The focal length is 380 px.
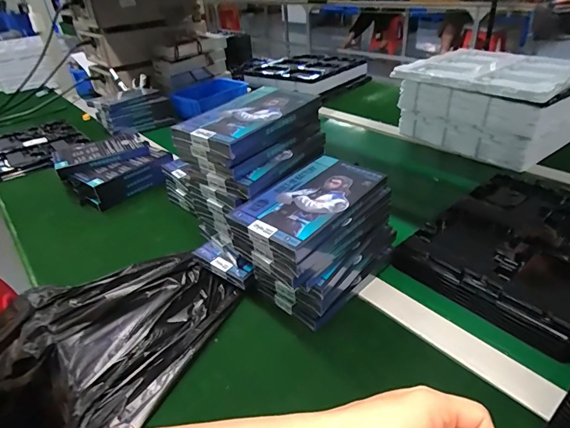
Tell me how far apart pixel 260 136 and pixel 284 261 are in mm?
147

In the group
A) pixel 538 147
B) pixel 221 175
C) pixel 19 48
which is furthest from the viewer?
pixel 19 48

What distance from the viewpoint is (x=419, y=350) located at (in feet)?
1.309

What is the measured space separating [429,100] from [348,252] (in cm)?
49.8

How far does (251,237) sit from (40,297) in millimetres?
296

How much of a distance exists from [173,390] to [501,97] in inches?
26.36

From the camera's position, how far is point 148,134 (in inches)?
40.35

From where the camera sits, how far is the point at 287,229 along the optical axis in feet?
1.195

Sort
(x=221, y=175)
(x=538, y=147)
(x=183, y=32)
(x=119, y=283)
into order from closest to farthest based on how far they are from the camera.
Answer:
(x=221, y=175) < (x=119, y=283) < (x=538, y=147) < (x=183, y=32)

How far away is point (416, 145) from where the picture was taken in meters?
0.842

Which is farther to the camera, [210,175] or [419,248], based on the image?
[419,248]

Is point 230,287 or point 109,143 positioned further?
point 109,143

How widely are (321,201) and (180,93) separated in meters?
0.843

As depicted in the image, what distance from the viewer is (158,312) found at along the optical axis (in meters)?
0.452

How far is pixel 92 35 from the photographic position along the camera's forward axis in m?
1.053

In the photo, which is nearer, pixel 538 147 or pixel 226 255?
pixel 226 255

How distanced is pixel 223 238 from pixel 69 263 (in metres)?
0.310

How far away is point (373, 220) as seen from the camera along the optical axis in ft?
1.422

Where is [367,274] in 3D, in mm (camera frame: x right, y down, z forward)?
(104, 77, 475)

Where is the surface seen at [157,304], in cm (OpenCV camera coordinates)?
(-15.8, 11.2, 46.6)

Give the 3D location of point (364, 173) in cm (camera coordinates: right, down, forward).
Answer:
(9.3, -4.8, 43.8)

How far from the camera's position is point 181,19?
3.697 ft

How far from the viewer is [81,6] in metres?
1.036
